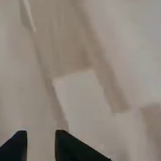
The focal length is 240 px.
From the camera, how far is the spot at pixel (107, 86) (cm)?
approx. 23.4 cm
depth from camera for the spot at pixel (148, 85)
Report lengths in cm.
approx. 23.8 cm
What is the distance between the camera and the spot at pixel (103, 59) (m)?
approx. 0.247 m
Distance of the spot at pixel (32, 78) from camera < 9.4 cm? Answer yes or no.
no
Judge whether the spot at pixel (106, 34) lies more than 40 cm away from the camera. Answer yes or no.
no
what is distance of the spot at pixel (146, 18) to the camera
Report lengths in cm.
approx. 27.4 cm
